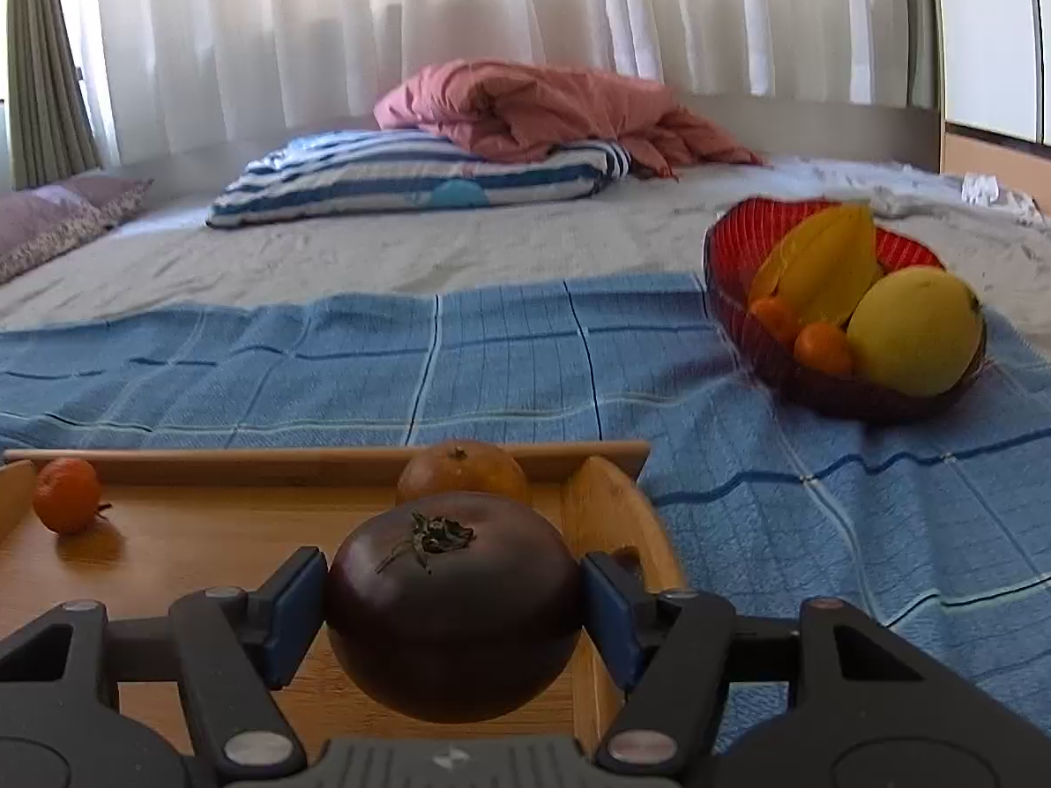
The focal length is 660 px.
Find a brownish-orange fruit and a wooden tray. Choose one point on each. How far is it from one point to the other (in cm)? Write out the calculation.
Brownish-orange fruit: pixel (453, 465), depth ≈ 25.1 cm
Wooden tray: pixel (194, 522), depth ≈ 30.3 cm
Difference across the image ≈ 13.2 cm
Depth difference = 30.3 − 25.1 = 5.2 cm
Straight-line distance = √(difference across the image² + depth difference²) = √(13.2² + 5.2²) = 14.2 cm
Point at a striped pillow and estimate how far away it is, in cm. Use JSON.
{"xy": [346, 171], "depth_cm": 103.0}
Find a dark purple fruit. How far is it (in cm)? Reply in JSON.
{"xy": [453, 617], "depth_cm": 11.5}
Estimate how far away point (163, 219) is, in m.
1.368
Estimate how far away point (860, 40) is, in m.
1.227
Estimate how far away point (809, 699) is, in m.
0.062
